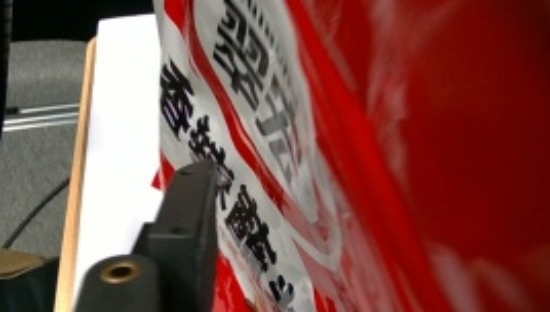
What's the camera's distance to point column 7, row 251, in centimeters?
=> 40.9 cm, roughly.
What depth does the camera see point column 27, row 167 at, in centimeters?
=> Roughly 113.4 cm.
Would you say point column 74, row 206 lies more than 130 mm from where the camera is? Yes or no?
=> yes
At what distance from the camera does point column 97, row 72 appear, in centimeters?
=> Roughly 36.5 cm from the viewpoint.
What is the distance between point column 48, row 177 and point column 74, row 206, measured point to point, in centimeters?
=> Close to 94.0 cm.
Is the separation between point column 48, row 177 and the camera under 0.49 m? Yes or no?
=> no
